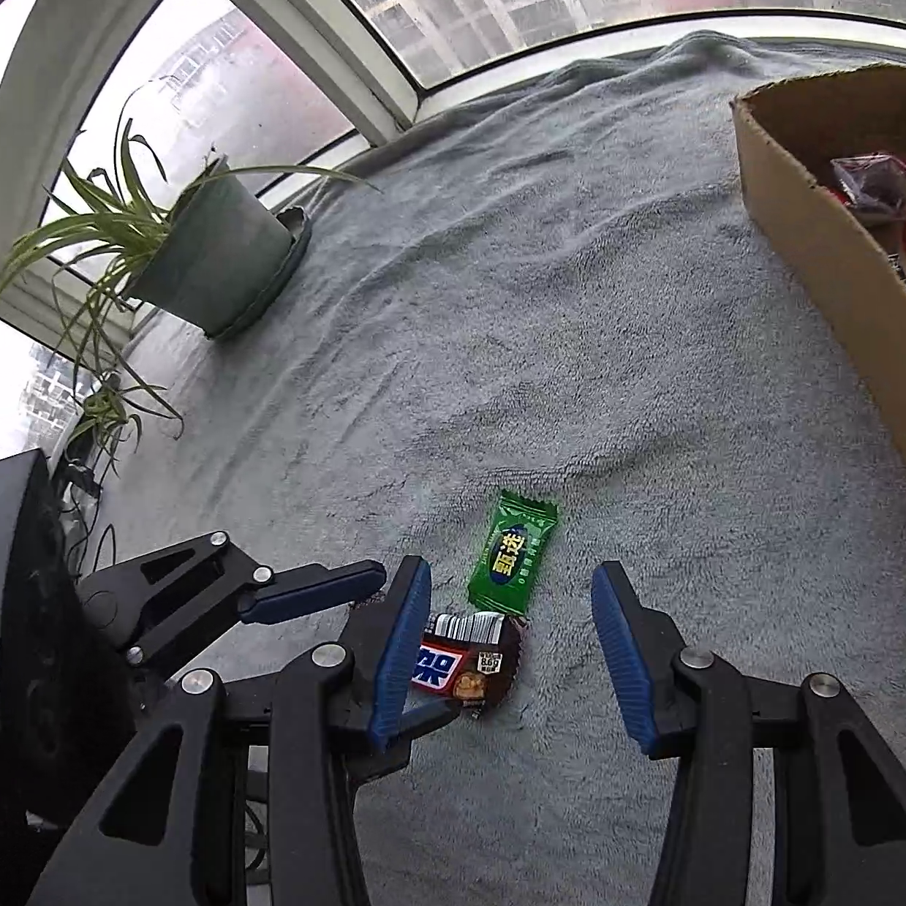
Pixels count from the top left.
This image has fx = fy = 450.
the green candy at (514, 553) z-depth: 16 centimetres
far object the bar at (470, 656) vs the potted spider plant at (209, 250): The potted spider plant
the green candy at (514, 553) tip-to-tip length: 4 centimetres
